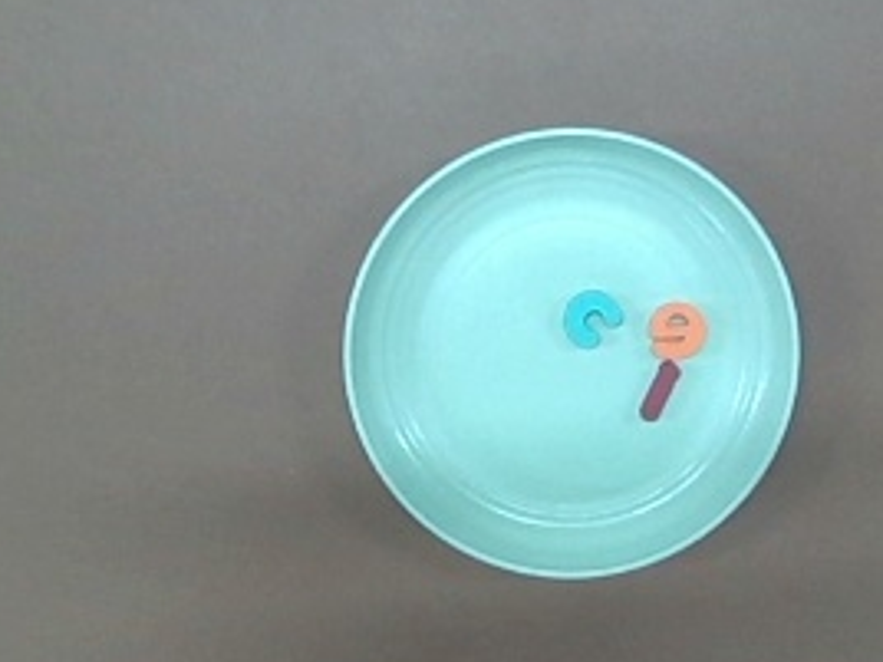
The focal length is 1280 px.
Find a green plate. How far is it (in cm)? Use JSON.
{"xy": [502, 423], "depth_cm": 57.5}
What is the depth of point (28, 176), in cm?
56.5
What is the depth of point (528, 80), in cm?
55.7
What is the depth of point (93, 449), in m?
0.58
